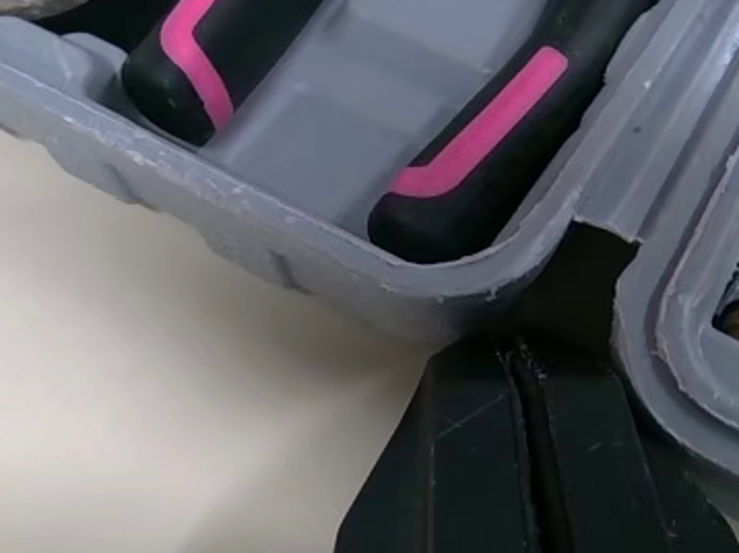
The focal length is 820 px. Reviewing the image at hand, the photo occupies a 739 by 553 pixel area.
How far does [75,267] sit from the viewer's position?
0.110 metres

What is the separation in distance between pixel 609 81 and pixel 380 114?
0.030m

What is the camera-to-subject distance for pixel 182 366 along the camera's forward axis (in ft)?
0.340

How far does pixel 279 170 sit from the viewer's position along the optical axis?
0.108m

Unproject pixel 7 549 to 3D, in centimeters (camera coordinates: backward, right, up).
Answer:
(-9.6, -4.2, -3.1)

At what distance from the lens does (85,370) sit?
0.343 feet

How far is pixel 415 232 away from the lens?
0.091m

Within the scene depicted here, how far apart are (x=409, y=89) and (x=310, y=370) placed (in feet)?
0.130

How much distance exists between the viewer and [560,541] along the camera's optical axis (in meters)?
0.059

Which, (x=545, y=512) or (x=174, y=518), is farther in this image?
(x=174, y=518)

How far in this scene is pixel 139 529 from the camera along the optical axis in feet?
0.315

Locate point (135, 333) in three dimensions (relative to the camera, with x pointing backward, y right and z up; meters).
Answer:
(-0.106, -0.030, -0.007)

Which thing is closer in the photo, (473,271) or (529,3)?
(473,271)

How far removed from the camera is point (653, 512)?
0.061 m

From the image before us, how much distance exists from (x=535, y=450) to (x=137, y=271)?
6.1 cm

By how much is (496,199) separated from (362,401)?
2.9 cm

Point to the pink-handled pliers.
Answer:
(589, 52)

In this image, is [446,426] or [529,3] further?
[529,3]
